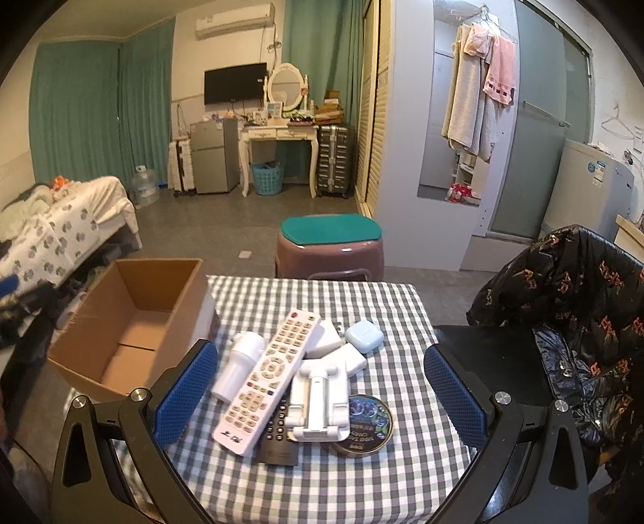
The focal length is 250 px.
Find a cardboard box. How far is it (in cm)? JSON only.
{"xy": [133, 323], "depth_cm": 35.4}
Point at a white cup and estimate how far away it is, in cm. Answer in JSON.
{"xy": [240, 365], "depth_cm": 28.9}
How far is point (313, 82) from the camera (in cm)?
211.1
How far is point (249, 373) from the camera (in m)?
0.291
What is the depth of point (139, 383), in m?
0.264
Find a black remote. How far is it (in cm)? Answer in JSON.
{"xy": [280, 439], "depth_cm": 22.6}
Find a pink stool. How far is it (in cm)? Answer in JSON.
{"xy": [330, 250], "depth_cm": 69.7}
